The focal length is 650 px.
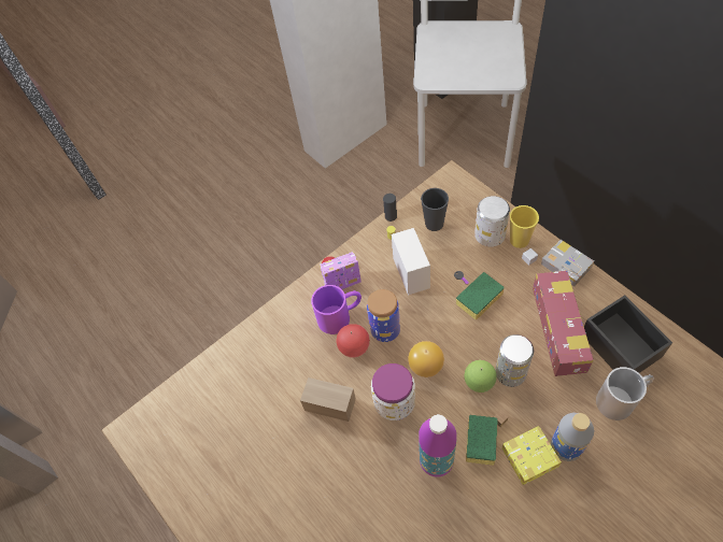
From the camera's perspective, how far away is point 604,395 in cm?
127.1

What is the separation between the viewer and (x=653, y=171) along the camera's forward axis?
1625 millimetres

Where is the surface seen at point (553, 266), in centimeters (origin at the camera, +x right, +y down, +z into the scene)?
(44.2, -1.1, 148.3)

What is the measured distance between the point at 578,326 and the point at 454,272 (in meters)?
0.314

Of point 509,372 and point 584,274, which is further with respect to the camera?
point 584,274

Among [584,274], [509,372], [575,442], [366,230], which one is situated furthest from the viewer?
[366,230]

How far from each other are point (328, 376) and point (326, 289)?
19.0 centimetres

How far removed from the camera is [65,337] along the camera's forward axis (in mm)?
2605

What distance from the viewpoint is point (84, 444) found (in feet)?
7.736

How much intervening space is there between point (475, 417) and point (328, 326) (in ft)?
1.220

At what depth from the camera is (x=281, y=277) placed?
266.7cm

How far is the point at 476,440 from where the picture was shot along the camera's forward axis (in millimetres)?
1274

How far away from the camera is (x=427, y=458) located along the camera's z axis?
119.3cm

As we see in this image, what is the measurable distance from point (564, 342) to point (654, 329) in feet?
0.625

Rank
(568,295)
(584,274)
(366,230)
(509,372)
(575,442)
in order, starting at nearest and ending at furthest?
(575,442) < (509,372) < (568,295) < (584,274) < (366,230)

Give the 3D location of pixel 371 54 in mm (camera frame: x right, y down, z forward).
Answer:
(43, -897, 2690)

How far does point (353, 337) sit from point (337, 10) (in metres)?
1.507

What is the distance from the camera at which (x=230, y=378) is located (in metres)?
1.431

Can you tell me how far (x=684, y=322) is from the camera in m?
1.891

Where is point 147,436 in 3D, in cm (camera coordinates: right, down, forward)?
(-44.6, 34.6, 137.6)

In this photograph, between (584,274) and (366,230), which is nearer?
(584,274)

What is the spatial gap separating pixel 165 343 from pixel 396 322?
56.83 inches
